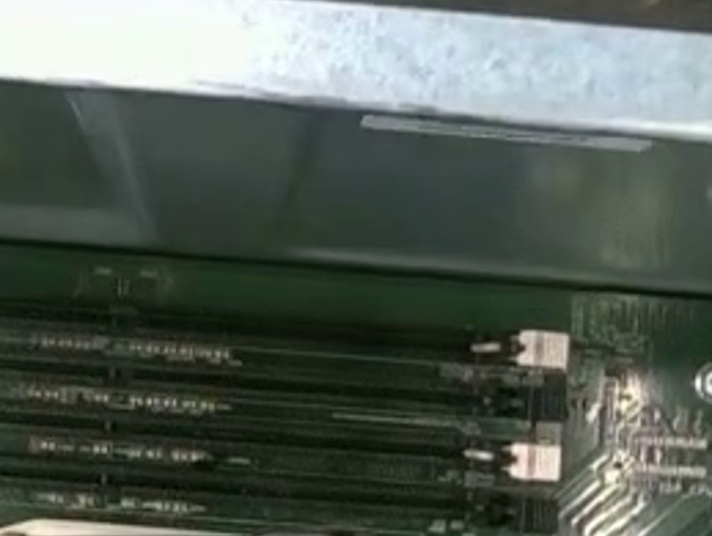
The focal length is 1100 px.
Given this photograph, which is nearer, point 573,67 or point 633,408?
point 573,67

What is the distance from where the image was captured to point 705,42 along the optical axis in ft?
0.23

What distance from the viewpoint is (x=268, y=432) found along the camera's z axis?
0.687 feet

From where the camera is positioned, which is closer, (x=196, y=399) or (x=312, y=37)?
(x=312, y=37)

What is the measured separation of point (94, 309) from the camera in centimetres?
20.8

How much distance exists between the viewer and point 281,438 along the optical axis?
0.21m

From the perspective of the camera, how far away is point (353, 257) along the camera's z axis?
20.2cm

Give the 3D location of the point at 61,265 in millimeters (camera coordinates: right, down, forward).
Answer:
(-57, -1, 209)

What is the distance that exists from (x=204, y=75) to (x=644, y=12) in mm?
27

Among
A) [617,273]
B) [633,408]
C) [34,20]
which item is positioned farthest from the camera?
[633,408]

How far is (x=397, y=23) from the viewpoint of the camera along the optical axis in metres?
0.07

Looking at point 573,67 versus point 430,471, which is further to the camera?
point 430,471

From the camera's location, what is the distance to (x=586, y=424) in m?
0.22

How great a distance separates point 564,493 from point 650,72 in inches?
6.30

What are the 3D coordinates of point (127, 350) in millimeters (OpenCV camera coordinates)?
(-44, 16, 208)

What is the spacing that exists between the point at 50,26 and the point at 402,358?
154 mm

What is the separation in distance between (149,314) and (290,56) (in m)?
0.15

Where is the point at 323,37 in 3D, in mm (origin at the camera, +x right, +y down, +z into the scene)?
(-2, -14, 68)

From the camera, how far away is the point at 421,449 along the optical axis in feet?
0.69

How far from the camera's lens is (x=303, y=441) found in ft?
0.69

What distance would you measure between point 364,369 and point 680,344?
64 millimetres

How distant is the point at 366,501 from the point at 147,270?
6.2 centimetres

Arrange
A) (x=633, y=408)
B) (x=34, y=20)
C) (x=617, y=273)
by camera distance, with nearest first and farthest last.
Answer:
(x=34, y=20)
(x=617, y=273)
(x=633, y=408)
